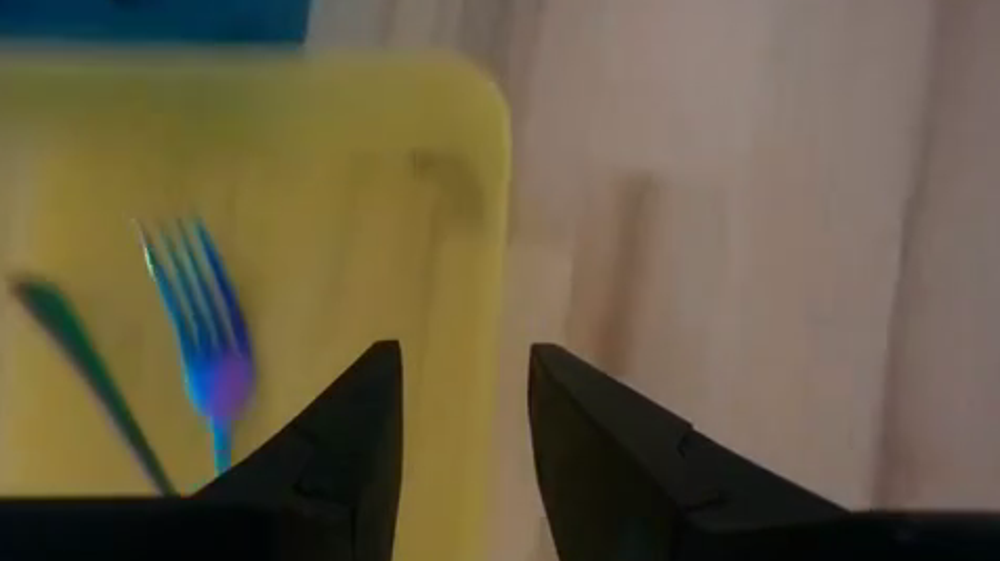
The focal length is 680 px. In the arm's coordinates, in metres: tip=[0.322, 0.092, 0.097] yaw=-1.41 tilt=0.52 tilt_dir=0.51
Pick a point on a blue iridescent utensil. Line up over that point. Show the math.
Blue iridescent utensil: pixel (185, 263)
Going straight down, the gripper lands at: (521, 369)
Gap right in the picture ≈ -0.112 m
Gap up in the picture ≈ 0.036 m
Picture right, in the arm's axes = (cos(yaw), sin(yaw)) = (cos(-1.41), sin(-1.41)) = (0.160, -0.987)
Picture up, in the arm's axes = (-sin(yaw), cos(yaw)) = (0.987, 0.160)
Move = gap right × picture right + gap up × picture up = -0.112 × (0.160, -0.987) + 0.036 × (0.987, 0.160) = (0.018, 0.116) m
Goal = tip + move = (0.322, 0.092) + (0.018, 0.116) = (0.340, 0.208) m
Length of the move = √(0.018² + 0.116²) = 0.117 m
Lined up before the move (within 0.02 m)? 0.117 ≥ 0.02, so no
